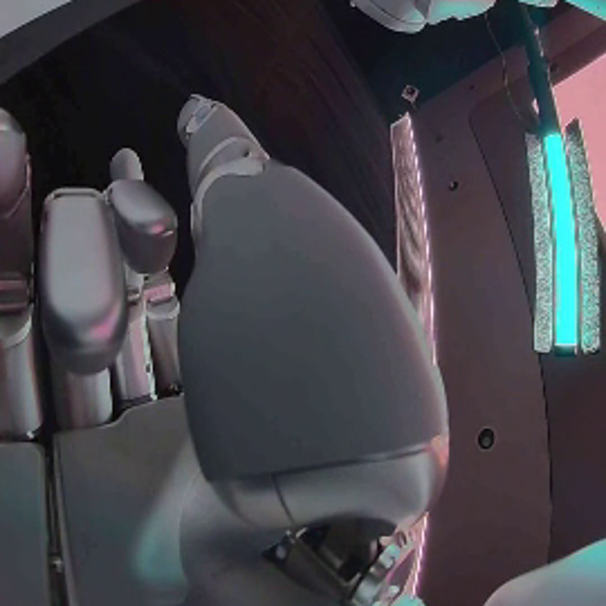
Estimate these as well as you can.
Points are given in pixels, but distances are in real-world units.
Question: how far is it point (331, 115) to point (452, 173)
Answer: Looks like 92 centimetres.

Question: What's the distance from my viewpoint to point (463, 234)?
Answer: Maybe 170 centimetres.

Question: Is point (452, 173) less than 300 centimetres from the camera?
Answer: Yes.

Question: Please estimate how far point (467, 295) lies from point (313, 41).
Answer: 156 centimetres

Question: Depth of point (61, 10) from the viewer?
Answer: I'd estimate 16 centimetres.

